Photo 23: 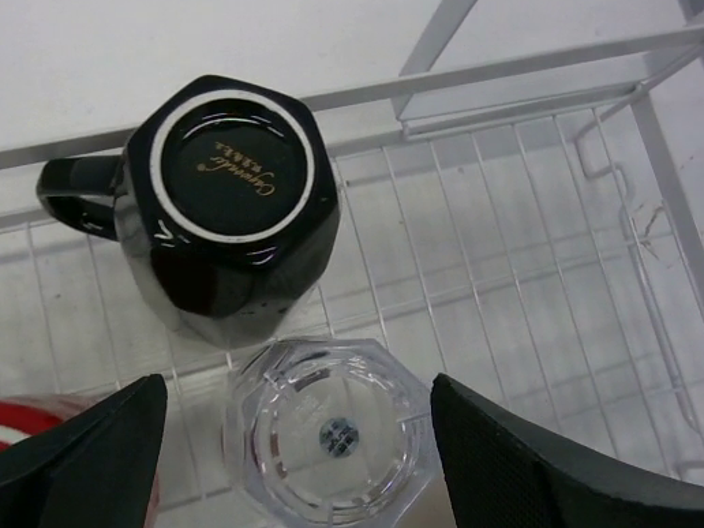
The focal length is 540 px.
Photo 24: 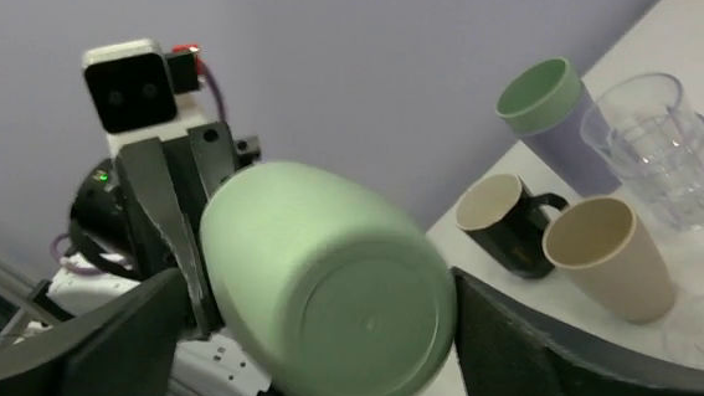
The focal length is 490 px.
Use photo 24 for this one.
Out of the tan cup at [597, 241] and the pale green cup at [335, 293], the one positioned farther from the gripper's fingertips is the tan cup.
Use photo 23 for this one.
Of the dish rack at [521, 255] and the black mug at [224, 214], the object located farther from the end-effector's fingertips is the dish rack.
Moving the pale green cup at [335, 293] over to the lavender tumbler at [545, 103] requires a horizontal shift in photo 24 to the right.
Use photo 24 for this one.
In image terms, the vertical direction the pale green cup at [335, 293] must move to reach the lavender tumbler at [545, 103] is up.
